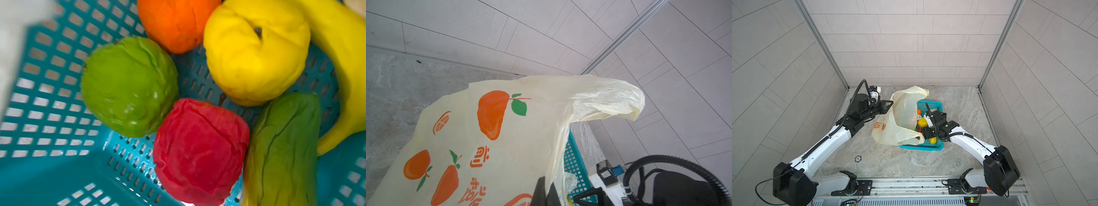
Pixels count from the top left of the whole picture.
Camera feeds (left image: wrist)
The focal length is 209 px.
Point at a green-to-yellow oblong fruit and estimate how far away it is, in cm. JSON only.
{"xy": [280, 173], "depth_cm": 13.2}
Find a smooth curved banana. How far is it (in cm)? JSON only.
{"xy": [357, 53], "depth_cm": 13.4}
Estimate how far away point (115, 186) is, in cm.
21.7
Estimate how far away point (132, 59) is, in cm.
14.7
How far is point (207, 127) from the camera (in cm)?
13.5
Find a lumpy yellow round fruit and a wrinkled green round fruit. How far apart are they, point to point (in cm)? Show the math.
Lumpy yellow round fruit: pixel (256, 46), depth: about 12.6 cm
Wrinkled green round fruit: pixel (130, 85), depth: about 14.4 cm
Offset in the image plane: about 8.4 cm
Depth offset = 14.4 - 12.6 = 1.8 cm
Straight-line distance = sqrt(offset in the image plane^2 + depth offset^2) = sqrt(8.4^2 + 1.8^2) = 8.6 cm
